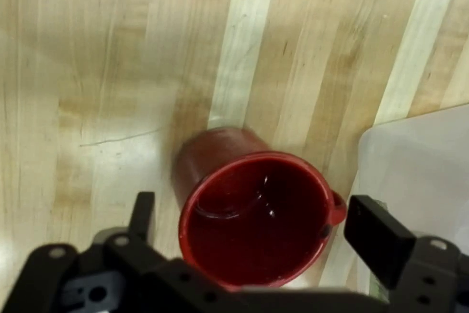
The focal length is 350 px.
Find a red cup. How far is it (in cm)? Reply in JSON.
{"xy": [262, 211], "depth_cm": 27.8}
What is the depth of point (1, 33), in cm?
21.6
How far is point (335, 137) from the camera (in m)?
0.276
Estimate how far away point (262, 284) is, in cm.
21.9
